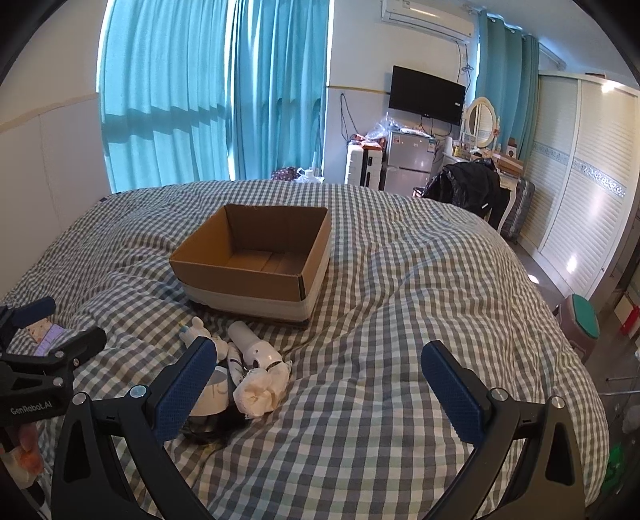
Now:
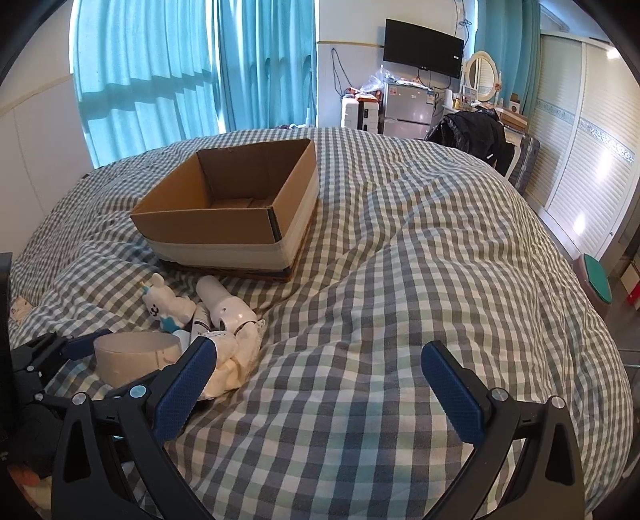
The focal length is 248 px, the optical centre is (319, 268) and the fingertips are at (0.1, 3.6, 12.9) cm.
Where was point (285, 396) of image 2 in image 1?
[313, 415]
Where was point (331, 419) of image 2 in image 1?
[347, 428]
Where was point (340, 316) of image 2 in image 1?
[350, 359]
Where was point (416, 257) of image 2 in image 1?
[408, 315]
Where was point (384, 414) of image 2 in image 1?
[382, 424]
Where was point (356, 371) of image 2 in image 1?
[362, 398]
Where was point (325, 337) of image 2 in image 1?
[339, 374]
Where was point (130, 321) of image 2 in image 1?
[168, 354]
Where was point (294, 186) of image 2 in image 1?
[316, 254]
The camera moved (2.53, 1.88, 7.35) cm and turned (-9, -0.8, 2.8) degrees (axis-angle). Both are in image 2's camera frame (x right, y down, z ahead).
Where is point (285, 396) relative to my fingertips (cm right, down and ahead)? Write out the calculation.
Same point in image 1: (313, 415)
Lens distortion: significant, but it mostly cancels in the depth
Corrected for the turn = (313, 415) rotated by (9, 0.8, -2.8) degrees = (323, 367)
Disparity in x = 323 - 285 = 38 px
Pixels from centre = 323 - 319 = 4 px
Depth = (focal length * move right - pixels from centre * move ahead) / disparity = (248 * 2.53 - 4 * 7.35) / 38 = (627.44 - 29.4) / 38 = 598.04 / 38 = 15.7 cm
Right of the camera ≈ -2.4 cm
Down from the camera ≈ 9.0 cm
From the fingertips = (right, down, depth) - fingertips = (-2.4, 9.0, 15.7) - (0.1, 3.6, 12.9) = (-2.5, 5.4, 2.8) cm
Between the fingers? no
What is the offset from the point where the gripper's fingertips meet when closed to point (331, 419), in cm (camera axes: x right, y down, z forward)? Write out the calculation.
Same point in image 1: (347, 428)
Lens distortion: too large to triangulate
Depth by eye ≈ 12.3 cm
Right of the camera ≈ 0.7 cm
Down from the camera ≈ 8.7 cm
From the fingertips = (right, down, depth) - fingertips = (0.7, 8.7, 12.3) - (0.1, 3.6, 12.9) = (0.6, 5.1, -0.6) cm
Between the fingers? no
